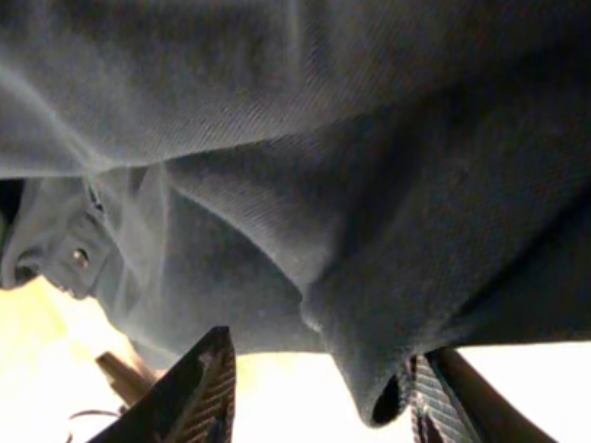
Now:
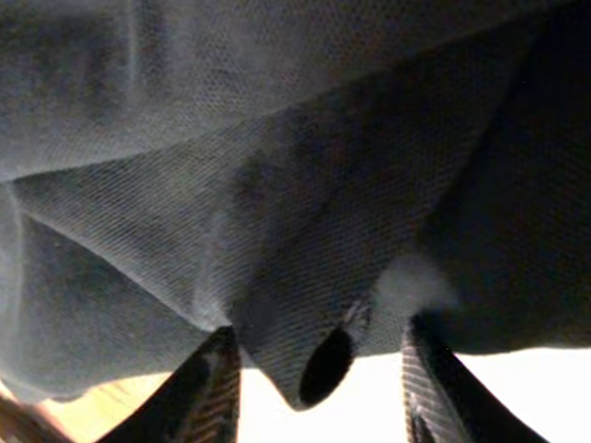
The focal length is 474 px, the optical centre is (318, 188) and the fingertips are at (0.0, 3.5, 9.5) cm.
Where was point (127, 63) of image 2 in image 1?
[288, 45]
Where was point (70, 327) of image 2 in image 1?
[206, 301]
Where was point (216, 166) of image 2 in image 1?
[360, 149]
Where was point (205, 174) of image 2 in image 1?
[349, 156]
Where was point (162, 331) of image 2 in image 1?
[288, 313]
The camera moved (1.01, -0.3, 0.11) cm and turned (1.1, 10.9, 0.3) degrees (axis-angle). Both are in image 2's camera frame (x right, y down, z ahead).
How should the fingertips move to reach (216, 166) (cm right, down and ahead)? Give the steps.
Same point in image 1: (360, 149)
Lens distortion: small
Corrected for the turn = (360, 149) rotated by (-1.1, -10.9, -0.3) degrees = (269, 158)
Shift in x = 269 - 216 = 53 px
Pixels from centre = 269 - 318 = -49 px
Depth = (focal length * move right - pixels from centre * move ahead) / shift = (474 * 1.01 - (-49) * 0.11) / 53 = (478.74 - (-5.39)) / 53 = 484.13 / 53 = 9.1 cm
Right of the camera = (x - centre x) * depth / focal length = (216 - 318) * 9.1 / 474 = -2.0 cm
Down from the camera = (y - centre y) * depth / focal length = (166 - 188) * 9.1 / 474 = -0.4 cm
Offset = (right, down, depth) - fingertips = (-2.0, -0.4, 9.1) - (0.0, 3.5, 9.5) = (-2.0, -3.9, -0.4) cm
Between the fingers? no
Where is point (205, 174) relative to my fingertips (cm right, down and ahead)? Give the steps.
Same point in image 1: (349, 156)
Lens distortion: small
Corrected for the turn = (349, 156) rotated by (-1.1, -10.9, -0.3) degrees = (258, 165)
Shift in x = 258 - 205 = 53 px
Pixels from centre = 258 - 318 = -60 px
Depth = (focal length * move right - pixels from centre * move ahead) / shift = (474 * 1.01 - (-60) * 0.11) / 53 = (478.74 - (-6.6)) / 53 = 485.34 / 53 = 9.2 cm
Right of the camera = (x - centre x) * depth / focal length = (205 - 318) * 9.2 / 474 = -2.2 cm
Down from the camera = (y - centre y) * depth / focal length = (174 - 188) * 9.2 / 474 = -0.3 cm
Offset = (right, down, depth) - fingertips = (-2.2, -0.3, 9.2) - (0.0, 3.5, 9.5) = (-2.2, -3.8, -0.3) cm
Between the fingers? no
